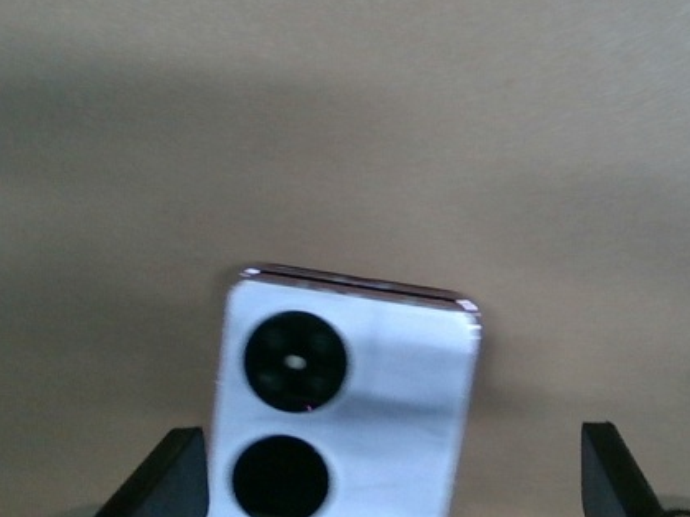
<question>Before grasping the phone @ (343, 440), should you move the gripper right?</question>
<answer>no</answer>
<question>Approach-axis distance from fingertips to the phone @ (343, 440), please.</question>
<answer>0.020 meters</answer>
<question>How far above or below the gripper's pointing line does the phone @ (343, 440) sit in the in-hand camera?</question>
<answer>0.012 meters down</answer>
